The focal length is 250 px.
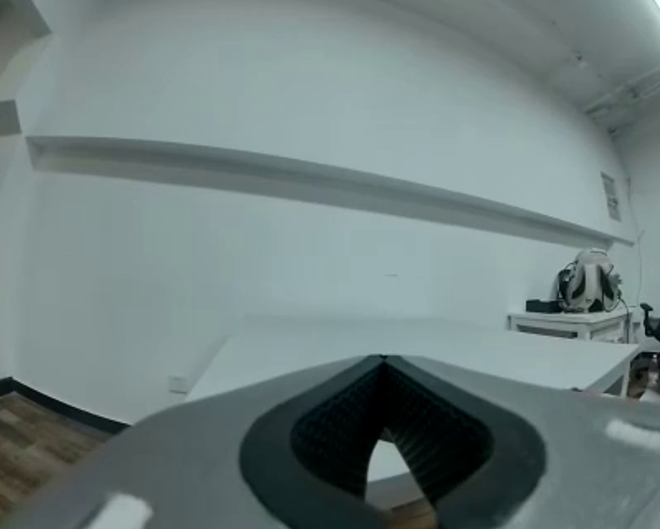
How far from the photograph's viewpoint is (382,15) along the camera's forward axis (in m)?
1.104

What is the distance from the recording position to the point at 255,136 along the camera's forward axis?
3.361 ft

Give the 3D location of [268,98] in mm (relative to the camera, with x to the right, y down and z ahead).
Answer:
(-317, -768, 1028)

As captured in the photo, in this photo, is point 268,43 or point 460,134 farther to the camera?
point 460,134

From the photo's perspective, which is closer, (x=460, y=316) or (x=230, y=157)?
(x=230, y=157)

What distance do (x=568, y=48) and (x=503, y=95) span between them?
3.444 ft

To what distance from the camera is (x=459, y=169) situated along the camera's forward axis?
1.173 m

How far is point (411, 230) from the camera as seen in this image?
123.9cm

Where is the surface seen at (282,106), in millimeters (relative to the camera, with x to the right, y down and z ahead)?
(-249, -727, 1037)

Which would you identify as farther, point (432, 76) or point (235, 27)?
point (432, 76)

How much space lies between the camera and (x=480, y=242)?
130.3cm

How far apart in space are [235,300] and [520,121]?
6.915ft

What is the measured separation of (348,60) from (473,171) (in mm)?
948

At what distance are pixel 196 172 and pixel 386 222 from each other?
0.955m

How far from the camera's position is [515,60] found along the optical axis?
4.196ft

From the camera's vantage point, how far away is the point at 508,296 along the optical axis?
1.341m

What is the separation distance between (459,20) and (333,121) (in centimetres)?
154.6

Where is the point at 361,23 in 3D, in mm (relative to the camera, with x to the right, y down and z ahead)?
(125, -1435, 1086)

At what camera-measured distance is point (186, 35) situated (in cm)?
94.9

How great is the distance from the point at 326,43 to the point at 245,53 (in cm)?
44.0

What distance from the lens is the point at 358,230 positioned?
1.200 m
